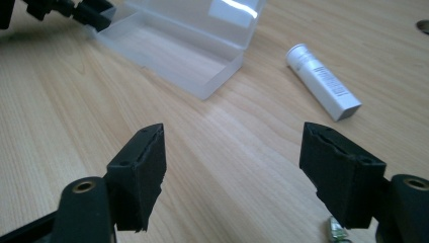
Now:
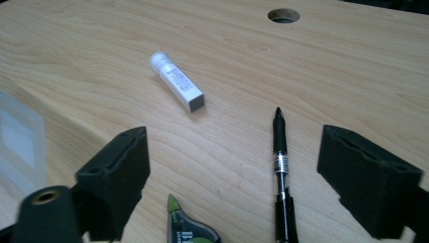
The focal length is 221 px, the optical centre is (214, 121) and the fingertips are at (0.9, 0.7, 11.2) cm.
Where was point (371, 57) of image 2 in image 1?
out of view
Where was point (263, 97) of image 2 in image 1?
[425, 124]
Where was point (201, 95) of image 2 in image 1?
[358, 106]
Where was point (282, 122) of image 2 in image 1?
out of view
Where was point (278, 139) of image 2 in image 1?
out of view
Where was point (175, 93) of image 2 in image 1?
[318, 95]
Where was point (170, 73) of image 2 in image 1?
[318, 71]
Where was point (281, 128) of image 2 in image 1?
out of view
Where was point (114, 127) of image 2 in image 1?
[246, 117]
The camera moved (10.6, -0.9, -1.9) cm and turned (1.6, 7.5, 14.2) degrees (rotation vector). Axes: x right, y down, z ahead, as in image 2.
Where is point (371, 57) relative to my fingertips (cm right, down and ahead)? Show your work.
Same point in image 1: out of view, so can't triangulate
Estimated depth: about 26.7 cm
Right of the camera: about 19.3 cm
Down from the camera: about -7.8 cm
From the fingertips = (right, down, depth) - fingertips = (19.3, -7.8, 26.7) - (0.9, 0.7, 11.2) = (18.4, -8.5, 15.5) cm
Between the fingers? no
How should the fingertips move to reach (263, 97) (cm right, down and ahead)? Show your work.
Same point in image 1: (425, 124)
Lens distortion: small
With the camera's turn undone = (425, 124) rotated by (-1.6, -7.5, -14.2) degrees = (371, 86)
Shift in x = 371 - 263 = 108 px
Pixels from centre = 371 - 214 = 157 px
Depth = (focal length * move right - pixels from centre * move ahead) / shift = (221 * 10.6 - 157 * (-1.9)) / 108 = (2342.6 - (-298.3)) / 108 = 2640.9 / 108 = 24.5 cm
Right of the camera = (x - centre x) * depth / focal length = (263 - 214) * 24.5 / 221 = 5.4 cm
Down from the camera = (y - centre y) * depth / focal length = (97 - 121) * 24.5 / 221 = -2.7 cm
From the fingertips = (right, down, depth) - fingertips = (5.4, -2.7, 24.5) - (0.9, 0.7, 11.2) = (4.5, -3.4, 13.3) cm
Between the fingers? no
